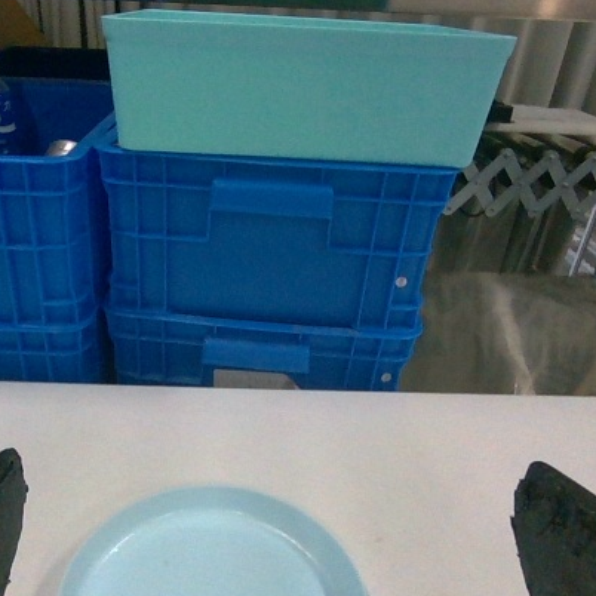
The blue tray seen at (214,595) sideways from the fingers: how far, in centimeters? 1.1 cm left.
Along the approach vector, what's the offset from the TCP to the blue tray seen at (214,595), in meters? Looks like 0.164 m.
